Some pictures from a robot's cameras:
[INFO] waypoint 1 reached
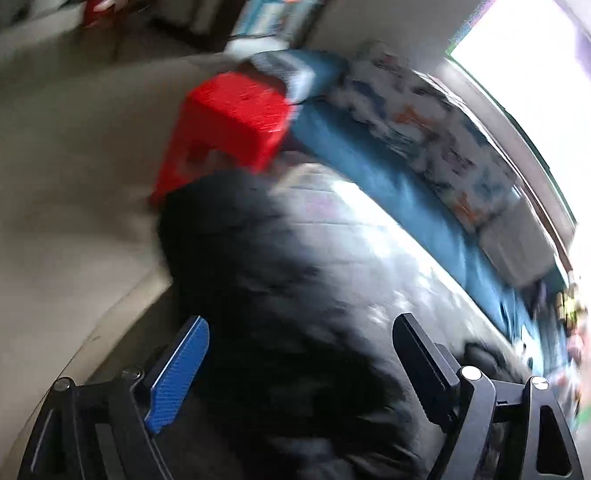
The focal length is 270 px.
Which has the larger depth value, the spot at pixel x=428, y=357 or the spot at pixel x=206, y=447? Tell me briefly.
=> Farther: the spot at pixel x=206, y=447
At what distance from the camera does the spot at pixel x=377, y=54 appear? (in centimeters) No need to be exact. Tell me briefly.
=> 126 cm or so.
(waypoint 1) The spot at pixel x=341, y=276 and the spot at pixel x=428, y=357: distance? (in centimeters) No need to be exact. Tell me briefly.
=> approx 23 cm
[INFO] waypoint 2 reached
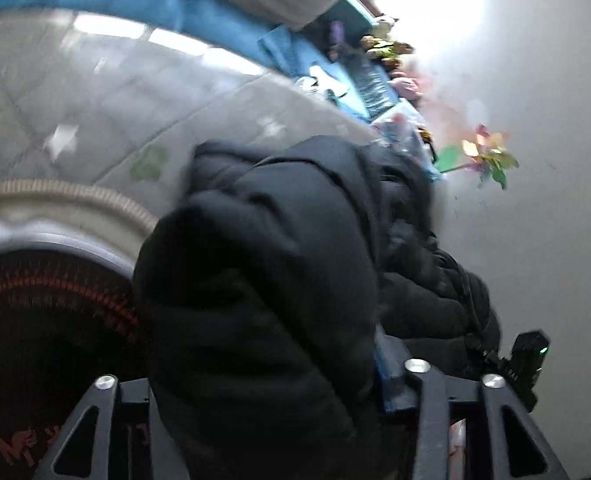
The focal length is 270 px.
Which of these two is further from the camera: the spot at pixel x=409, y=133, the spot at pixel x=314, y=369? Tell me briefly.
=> The spot at pixel x=409, y=133 is further away.
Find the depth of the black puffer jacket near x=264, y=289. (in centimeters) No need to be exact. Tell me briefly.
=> Its depth is about 6 cm.
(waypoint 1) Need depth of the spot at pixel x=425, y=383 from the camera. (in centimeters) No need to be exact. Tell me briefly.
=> Looks like 8 cm.
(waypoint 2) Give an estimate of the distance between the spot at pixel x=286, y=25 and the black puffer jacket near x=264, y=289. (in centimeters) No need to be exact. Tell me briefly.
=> 199 cm
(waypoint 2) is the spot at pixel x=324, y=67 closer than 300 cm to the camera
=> Yes
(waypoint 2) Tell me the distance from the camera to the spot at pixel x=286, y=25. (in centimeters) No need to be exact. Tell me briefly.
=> Roughly 140 cm from the viewpoint.
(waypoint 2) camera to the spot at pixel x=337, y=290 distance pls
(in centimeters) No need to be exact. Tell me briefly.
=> Maybe 7 cm.
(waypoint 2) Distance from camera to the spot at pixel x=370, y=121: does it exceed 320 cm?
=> No
